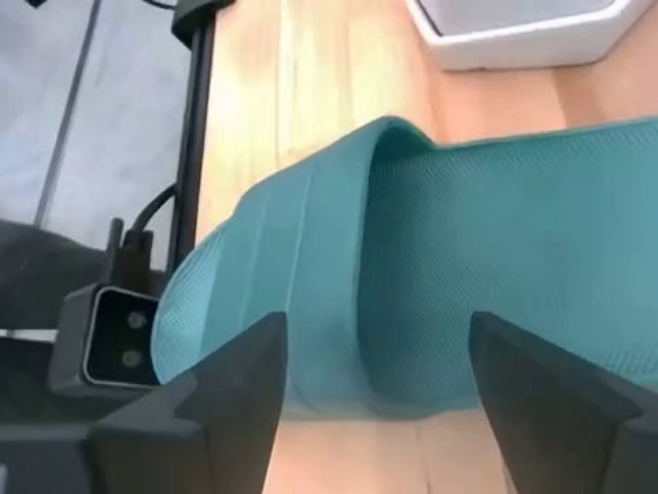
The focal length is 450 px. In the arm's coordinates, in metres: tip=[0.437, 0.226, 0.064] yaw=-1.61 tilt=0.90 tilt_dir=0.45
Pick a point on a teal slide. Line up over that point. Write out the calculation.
Teal slide: pixel (598, 232)
Where the gripper would land: (444, 353)
Gap right in the picture ≈ 0.051 m
Gap up in the picture ≈ 0.033 m
Picture right, in the arm's axes = (cos(yaw), sin(yaw)) = (cos(-1.61), sin(-1.61)) = (-0.039, -0.999)
Picture up, in the arm's axes = (-sin(yaw), cos(yaw)) = (0.999, -0.039)
Move = gap right × picture right + gap up × picture up = 0.051 × (-0.039, -0.999) + 0.033 × (0.999, -0.039) = (0.031, -0.052) m
New position = tip + move = (0.437, 0.226) + (0.031, -0.052) = (0.468, 0.174) m
Distance to move = √(0.031² + (-0.052)²) = 0.061 m
Lined up already (within 0.02 m)? 0.061 ≥ 0.02, so no
